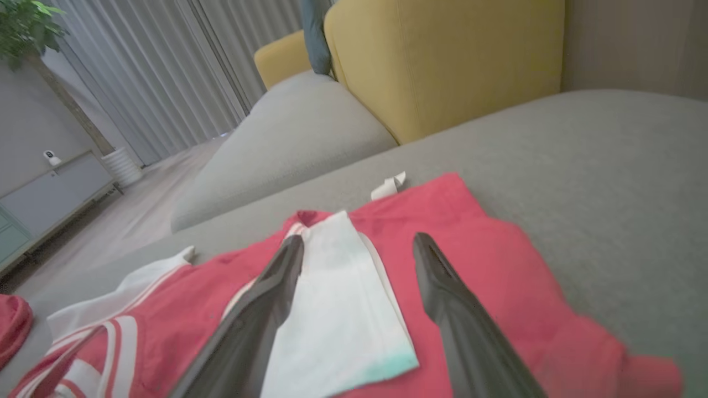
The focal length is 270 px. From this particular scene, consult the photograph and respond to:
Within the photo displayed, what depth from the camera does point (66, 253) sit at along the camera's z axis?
1777 millimetres

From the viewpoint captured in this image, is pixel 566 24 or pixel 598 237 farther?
pixel 566 24

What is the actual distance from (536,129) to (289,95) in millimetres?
1282

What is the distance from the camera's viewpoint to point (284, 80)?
8.311ft

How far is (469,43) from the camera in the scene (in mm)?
432

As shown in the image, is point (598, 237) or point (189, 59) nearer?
point (598, 237)

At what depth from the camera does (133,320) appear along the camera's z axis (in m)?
0.199

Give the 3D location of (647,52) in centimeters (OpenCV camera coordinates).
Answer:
(40.9, -23.5, 35.1)

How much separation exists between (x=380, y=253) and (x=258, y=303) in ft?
0.409

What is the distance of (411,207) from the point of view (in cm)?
22.2

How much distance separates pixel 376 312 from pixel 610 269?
13.4 centimetres

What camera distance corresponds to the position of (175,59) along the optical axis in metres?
3.003

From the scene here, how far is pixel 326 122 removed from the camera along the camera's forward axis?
702 millimetres

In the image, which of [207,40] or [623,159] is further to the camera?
[207,40]

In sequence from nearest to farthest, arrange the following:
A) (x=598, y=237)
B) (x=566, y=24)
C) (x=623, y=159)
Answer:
(x=598, y=237), (x=623, y=159), (x=566, y=24)

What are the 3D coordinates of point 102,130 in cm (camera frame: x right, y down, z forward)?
(-274.8, -99.4, 287.7)

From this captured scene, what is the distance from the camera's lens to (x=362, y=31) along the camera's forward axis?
0.607 metres

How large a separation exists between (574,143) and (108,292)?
1.759 feet

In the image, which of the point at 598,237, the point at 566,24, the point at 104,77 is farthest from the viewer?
the point at 104,77

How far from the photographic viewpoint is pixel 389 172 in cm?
32.5

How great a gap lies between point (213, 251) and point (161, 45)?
3819mm

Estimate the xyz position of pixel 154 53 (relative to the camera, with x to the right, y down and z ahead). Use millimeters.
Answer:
(-2226, -1867, 2945)

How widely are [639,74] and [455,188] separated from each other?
418 millimetres
